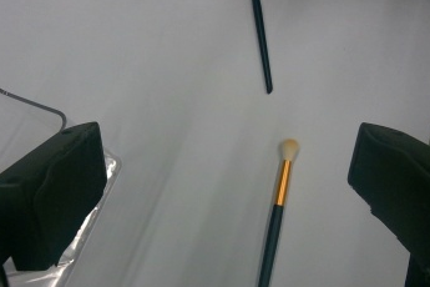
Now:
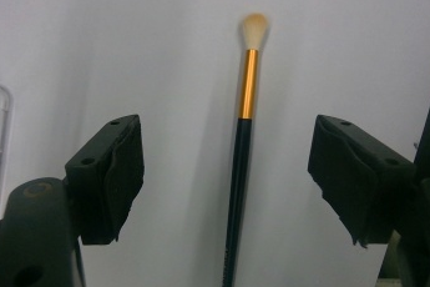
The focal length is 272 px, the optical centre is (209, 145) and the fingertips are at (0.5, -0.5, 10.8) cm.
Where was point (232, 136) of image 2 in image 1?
[268, 217]
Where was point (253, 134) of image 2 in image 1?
[284, 217]
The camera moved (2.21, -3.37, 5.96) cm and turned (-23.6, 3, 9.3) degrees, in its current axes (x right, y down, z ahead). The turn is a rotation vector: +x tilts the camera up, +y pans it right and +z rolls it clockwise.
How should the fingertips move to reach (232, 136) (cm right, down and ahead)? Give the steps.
Match in image 1: (268, 217)
Lens distortion: small
Without the rotation = (268, 217) rotated by (23.6, -3, -9.3) degrees = (254, 94)
Parallax in y = 94 - 136 = -42 px
Pixels from centre = 94 - 145 = -51 px
Depth = (focal length * move down - pixels from centre * move ahead) / parallax = (272 * (-3.37) - (-51) * 5.96) / (-42) = (-916.64 - (-303.96)) / (-42) = -612.68 / (-42) = 14.6 cm
Right of the camera = (x - centre x) * depth / focal length = (232 - 209) * 14.6 / 272 = 1.2 cm
Down from the camera = (y - centre y) * depth / focal length = (136 - 145) * 14.6 / 272 = -0.5 cm
Offset = (right, down, depth) - fingertips = (1.2, -0.5, 14.6) - (0.5, -0.5, 10.8) = (0.7, 0.0, 3.8) cm
Is that point where the fingertips would close? no
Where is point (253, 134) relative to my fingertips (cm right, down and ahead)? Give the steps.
Match in image 1: (284, 217)
Lens distortion: small
Without the rotation = (284, 217) rotated by (23.6, -3, -9.3) degrees = (269, 92)
Parallax in y = 92 - 134 = -42 px
Pixels from centre = 92 - 145 = -53 px
Depth = (focal length * move down - pixels from centre * move ahead) / parallax = (272 * (-3.37) - (-53) * 5.96) / (-42) = (-916.64 - (-315.88)) / (-42) = -600.76 / (-42) = 14.3 cm
Right of the camera = (x - centre x) * depth / focal length = (253 - 209) * 14.3 / 272 = 2.3 cm
Down from the camera = (y - centre y) * depth / focal length = (134 - 145) * 14.3 / 272 = -0.6 cm
Offset = (right, down, depth) - fingertips = (2.3, -0.6, 14.3) - (0.5, -0.5, 10.8) = (1.8, -0.1, 3.5) cm
Is that point where the fingertips would close? no
